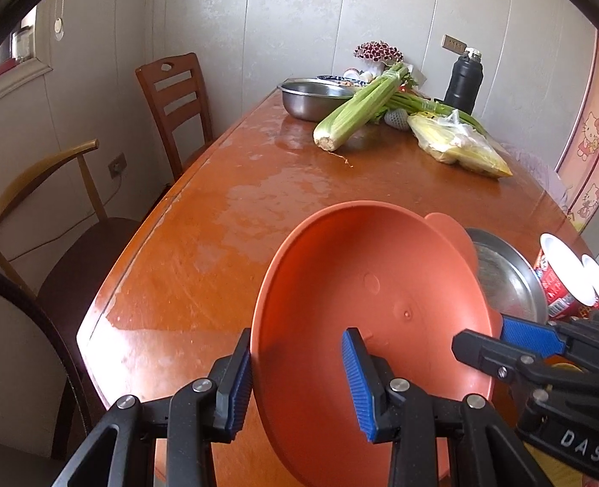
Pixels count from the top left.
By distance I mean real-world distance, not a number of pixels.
A straight line from the spot at (181,229) to the spot at (485,248) would be 0.328 m long.
distance from the spot at (391,388) to the spot at (262,127) is roughly 0.465 m
Checking the spot at (262,127) against the spot at (395,131), the one with less depth is the spot at (262,127).
Comparing the spot at (485,248) and the spot at (173,153), the more distant object is the spot at (173,153).
